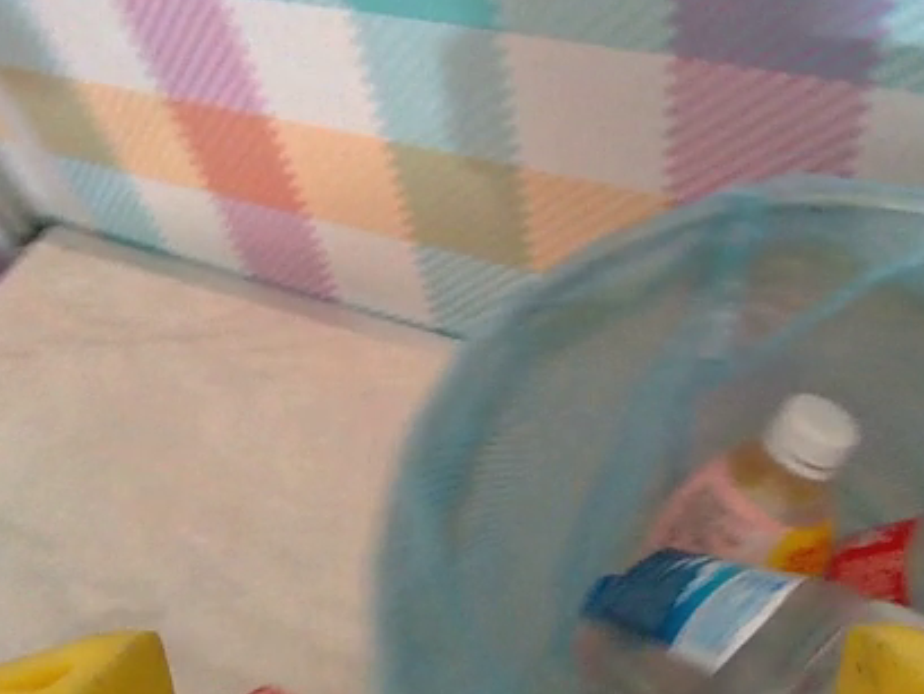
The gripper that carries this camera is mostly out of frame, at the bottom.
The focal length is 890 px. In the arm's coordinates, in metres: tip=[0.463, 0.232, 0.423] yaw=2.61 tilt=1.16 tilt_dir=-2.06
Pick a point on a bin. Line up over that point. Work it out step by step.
Bin: at (412, 543)
Where the gripper would land: below the image
Gap right in the image: about -0.036 m
Gap up in the image: about 0.082 m
Image right, in the arm's axes = (cos(yaw), sin(yaw)) = (cos(2.61), sin(2.61)) = (-0.862, 0.507)
Image up, in the arm's axes = (-sin(yaw), cos(yaw)) = (-0.507, -0.862)
Move = gap right * image right + gap up * image up = -0.036 * (-0.862, 0.507) + 0.082 * (-0.507, -0.862) = (-0.011, -0.089) m
New position = tip + move = (0.463, 0.232) + (-0.011, -0.089) = (0.452, 0.143) m
Distance to move = sqrt((-0.011)^2 + (-0.089)^2) = 0.090 m
Lined up before moving (within 0.02 m)? 0.090 >= 0.02, so no
